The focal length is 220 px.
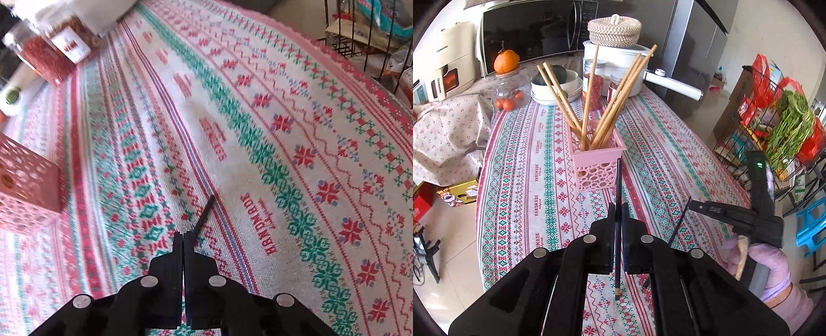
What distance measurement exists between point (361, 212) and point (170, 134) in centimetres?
15.0

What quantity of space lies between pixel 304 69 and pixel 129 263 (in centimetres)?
20.6

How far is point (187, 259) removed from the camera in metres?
0.091

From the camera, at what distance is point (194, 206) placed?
0.463 feet

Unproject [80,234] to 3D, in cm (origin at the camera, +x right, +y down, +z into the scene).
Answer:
(-11.1, 5.8, 16.1)

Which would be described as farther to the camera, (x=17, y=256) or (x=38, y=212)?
(x=17, y=256)

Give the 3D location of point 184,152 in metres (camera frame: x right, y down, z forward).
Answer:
(-0.017, -0.012, 0.162)

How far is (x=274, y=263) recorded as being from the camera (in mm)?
109

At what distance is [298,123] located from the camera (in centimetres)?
14.0

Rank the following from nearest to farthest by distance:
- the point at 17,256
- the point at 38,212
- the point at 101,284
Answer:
1. the point at 101,284
2. the point at 38,212
3. the point at 17,256

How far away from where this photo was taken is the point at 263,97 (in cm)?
16.0

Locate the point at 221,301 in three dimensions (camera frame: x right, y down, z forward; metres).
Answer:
(0.006, 0.046, 0.064)

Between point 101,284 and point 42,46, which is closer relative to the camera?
point 101,284

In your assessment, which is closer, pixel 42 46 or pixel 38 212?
pixel 38 212

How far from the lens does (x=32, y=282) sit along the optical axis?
157 millimetres

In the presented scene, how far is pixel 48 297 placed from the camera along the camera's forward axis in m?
0.143

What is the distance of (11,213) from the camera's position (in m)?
0.137

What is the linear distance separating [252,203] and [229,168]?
0.097ft

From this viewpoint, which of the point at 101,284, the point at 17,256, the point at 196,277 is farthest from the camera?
the point at 17,256

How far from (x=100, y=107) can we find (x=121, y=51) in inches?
4.30

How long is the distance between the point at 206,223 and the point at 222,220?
10 mm

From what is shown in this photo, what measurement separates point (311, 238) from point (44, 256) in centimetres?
24.4

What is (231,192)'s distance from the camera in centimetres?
13.7
